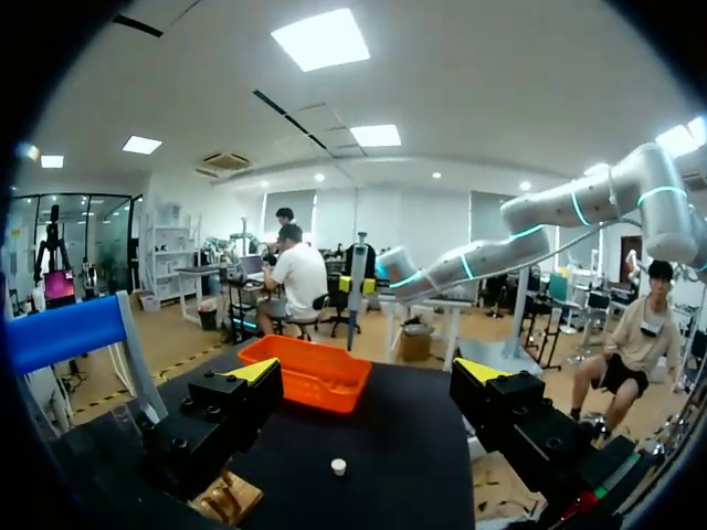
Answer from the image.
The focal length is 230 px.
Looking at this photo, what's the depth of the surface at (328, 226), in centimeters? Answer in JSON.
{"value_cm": 552.5}
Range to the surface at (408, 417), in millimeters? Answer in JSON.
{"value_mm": 419}
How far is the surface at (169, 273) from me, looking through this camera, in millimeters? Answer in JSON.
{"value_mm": 3273}
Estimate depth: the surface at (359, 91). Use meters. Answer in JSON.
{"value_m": 1.760}
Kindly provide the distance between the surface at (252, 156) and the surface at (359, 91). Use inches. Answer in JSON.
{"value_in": 95.9}
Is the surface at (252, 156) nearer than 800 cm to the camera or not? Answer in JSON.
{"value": true}
